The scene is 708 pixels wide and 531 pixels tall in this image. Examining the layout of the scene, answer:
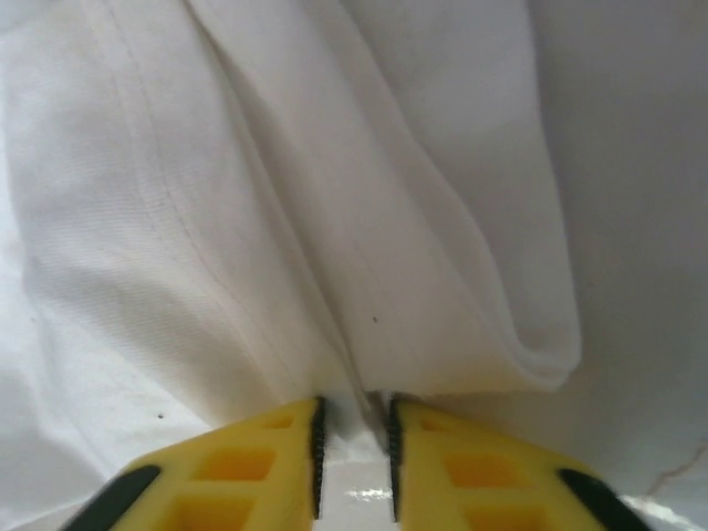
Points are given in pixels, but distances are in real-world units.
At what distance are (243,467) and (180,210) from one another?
0.165ft

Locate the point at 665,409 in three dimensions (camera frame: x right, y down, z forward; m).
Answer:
(0.049, 0.022, 0.067)

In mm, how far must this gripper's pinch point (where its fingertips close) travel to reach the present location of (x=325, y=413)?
8

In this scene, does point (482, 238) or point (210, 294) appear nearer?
point (482, 238)

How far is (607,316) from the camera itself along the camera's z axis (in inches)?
2.53

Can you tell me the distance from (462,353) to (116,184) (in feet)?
0.25

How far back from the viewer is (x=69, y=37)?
83mm

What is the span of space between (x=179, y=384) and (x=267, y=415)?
0.03 metres

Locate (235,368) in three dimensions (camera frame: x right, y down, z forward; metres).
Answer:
(-0.026, 0.023, 0.098)

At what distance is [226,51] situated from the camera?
7.2 centimetres

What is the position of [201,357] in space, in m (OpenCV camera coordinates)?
(-0.034, 0.021, 0.097)

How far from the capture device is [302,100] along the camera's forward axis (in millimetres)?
70

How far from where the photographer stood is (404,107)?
0.210 feet

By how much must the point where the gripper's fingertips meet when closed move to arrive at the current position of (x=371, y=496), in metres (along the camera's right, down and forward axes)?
(0.003, 0.022, 0.011)

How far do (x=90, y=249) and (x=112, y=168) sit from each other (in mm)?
18

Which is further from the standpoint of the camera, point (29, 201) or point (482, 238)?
point (29, 201)

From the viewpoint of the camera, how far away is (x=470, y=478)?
70 millimetres

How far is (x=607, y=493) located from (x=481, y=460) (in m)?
0.02

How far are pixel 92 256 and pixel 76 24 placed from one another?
4.5cm

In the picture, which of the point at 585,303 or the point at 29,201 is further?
the point at 29,201

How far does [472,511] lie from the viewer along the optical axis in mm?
57

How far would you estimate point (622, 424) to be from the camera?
0.07 metres

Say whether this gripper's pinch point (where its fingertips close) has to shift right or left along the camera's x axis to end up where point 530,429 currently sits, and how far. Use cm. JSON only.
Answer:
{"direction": "right", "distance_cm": 3.1}

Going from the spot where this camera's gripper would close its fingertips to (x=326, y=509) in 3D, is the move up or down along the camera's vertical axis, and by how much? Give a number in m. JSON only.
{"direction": "down", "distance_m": 0.031}

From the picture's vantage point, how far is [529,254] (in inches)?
2.59
